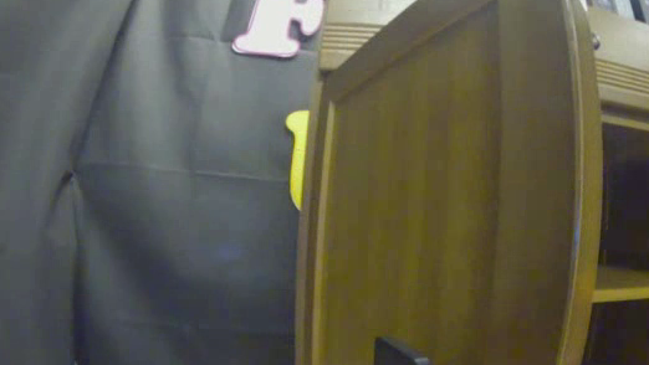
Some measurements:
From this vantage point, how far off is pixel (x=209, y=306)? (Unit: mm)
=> around 864 mm
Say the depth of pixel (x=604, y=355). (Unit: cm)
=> around 60.4 cm
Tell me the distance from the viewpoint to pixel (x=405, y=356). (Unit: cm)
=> around 10.2 cm
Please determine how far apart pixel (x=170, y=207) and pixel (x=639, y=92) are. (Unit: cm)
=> around 93.5 cm
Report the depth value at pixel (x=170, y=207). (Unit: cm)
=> around 88.9 cm
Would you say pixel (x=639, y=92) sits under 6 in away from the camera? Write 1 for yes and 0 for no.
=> 0
